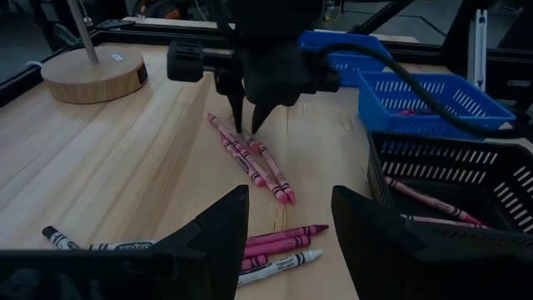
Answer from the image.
Prompt: how far should the hand go to the side and up or down to be in front of the maroon crayon at (254, 262)
Roughly is fine.
Response: 2 centimetres left, 10 centimetres down

Prompt: If I'm looking through this camera, how far away is the maroon crayon at (254, 262)? Roughly is fine.
Response: roughly 21 centimetres

